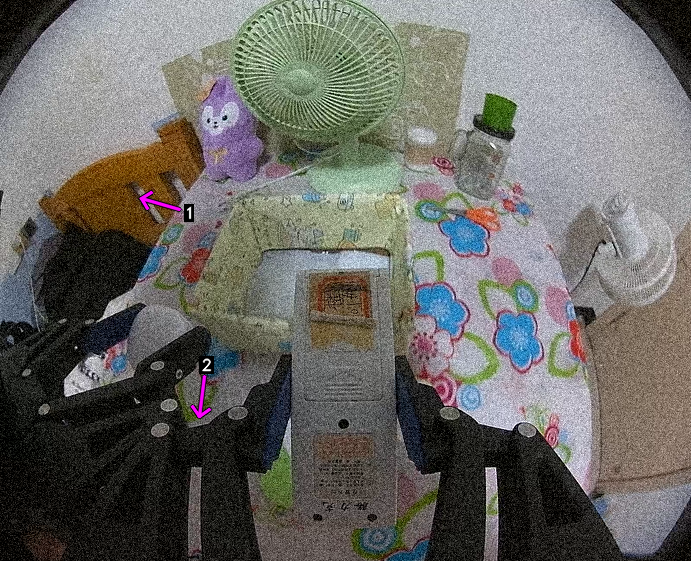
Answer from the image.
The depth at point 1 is 624 mm.
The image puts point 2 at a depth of 254 mm.
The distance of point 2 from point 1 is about 750 mm.
